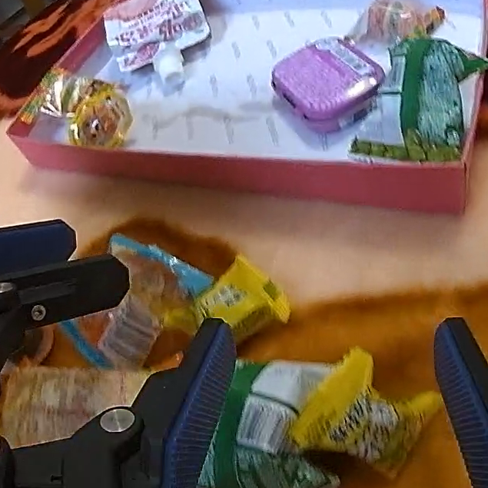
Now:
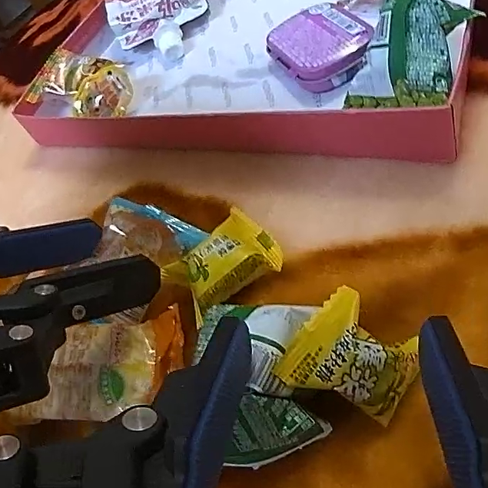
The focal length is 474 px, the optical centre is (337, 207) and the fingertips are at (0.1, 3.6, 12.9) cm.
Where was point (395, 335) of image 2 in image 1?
[404, 393]
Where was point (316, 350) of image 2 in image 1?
[329, 412]
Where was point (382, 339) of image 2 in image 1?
[392, 399]
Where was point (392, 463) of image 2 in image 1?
out of view
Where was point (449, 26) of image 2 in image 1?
[462, 76]
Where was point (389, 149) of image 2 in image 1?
[397, 200]
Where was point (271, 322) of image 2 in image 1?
[283, 381]
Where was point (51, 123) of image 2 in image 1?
[47, 147]
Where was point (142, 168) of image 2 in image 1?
[141, 202]
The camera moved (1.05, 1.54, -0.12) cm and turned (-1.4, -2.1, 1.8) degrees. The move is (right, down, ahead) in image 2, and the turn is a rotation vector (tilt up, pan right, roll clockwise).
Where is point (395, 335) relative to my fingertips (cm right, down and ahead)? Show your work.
Same point in image 1: (404, 393)
Lens distortion: too large to triangulate
Depth ~ 15.8 cm
Right of the camera = (x - centre x) * depth / focal length = (395 - 337) * 15.8 / 474 = 1.9 cm
Down from the camera = (y - centre y) * depth / focal length = (335 - 207) * 15.8 / 474 = 4.3 cm
Offset = (right, down, depth) - fingertips = (1.9, 4.3, 15.8) - (0.1, 3.6, 12.9) = (1.8, 0.7, 2.9) cm
Is that point where the fingertips would close? no
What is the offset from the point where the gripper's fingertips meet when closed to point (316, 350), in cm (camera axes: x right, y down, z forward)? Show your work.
Same point in image 1: (329, 412)
Lens distortion: too large to triangulate
Depth ~ 12.9 cm
Right of the camera = (x - centre x) * depth / focal length = (316 - 337) * 12.9 / 474 = -0.6 cm
Down from the camera = (y - centre y) * depth / focal length = (350 - 207) * 12.9 / 474 = 3.9 cm
Offset = (right, down, depth) - fingertips = (-0.6, 3.9, 12.9) - (0.1, 3.6, 12.9) = (-0.7, 0.3, 0.0) cm
Is that point where the fingertips would close? yes
